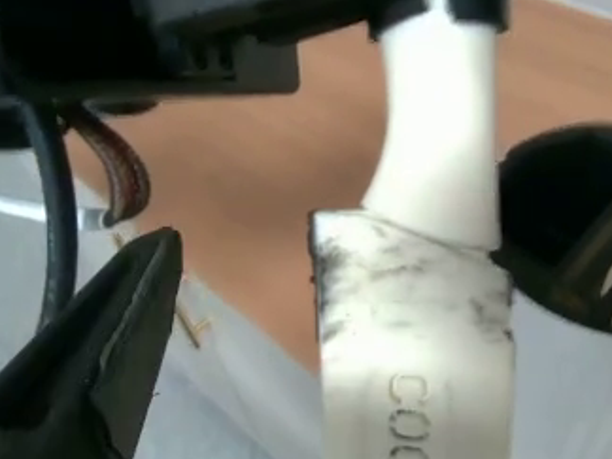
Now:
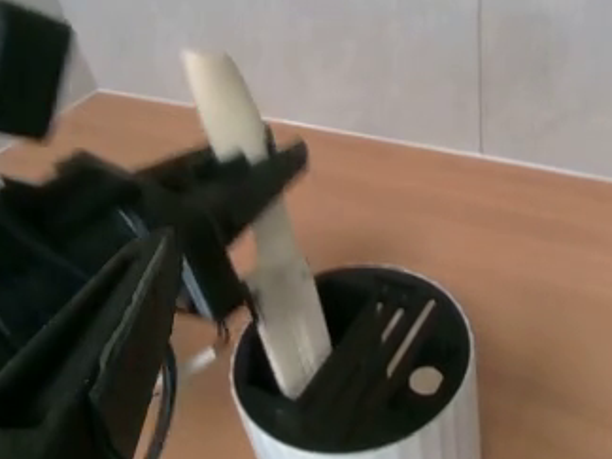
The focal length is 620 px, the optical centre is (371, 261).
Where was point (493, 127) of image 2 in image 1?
out of view
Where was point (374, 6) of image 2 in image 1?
out of view
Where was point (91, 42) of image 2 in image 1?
out of view
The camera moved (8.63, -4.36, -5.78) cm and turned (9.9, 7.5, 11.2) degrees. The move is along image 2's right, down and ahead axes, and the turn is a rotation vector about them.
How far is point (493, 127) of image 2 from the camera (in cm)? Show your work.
Match in image 1: out of view, so can't triangulate
Depth ≈ 80.9 cm
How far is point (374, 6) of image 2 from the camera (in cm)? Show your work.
Match in image 1: out of view, so can't triangulate
Depth ≈ 77.5 cm
